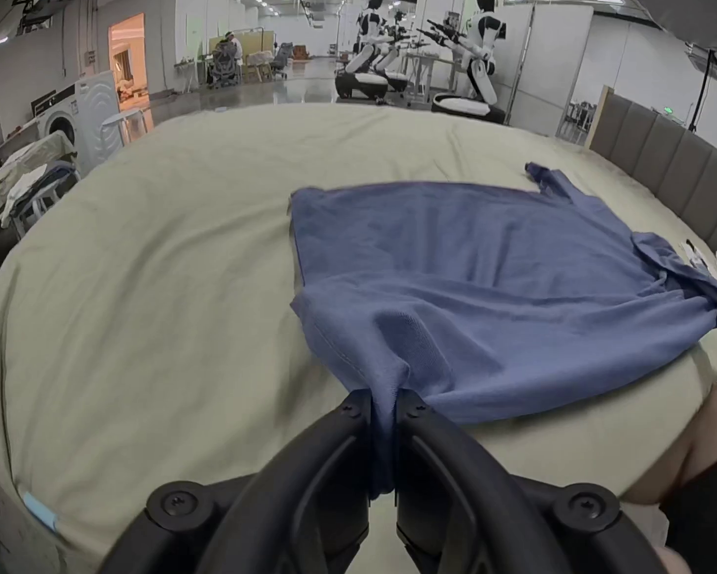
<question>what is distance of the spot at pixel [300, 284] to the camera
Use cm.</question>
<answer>Roughly 24.4 cm.</answer>
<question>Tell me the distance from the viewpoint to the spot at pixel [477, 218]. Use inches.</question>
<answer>I'd say 12.7 in.</answer>
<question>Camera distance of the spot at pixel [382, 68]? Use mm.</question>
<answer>Estimated at 3936 mm.</answer>
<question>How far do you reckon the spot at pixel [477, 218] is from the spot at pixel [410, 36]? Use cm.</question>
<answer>Close to 434.6 cm.</answer>
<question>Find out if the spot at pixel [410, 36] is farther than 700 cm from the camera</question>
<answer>No.</answer>
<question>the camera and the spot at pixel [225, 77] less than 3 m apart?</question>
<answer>No.</answer>
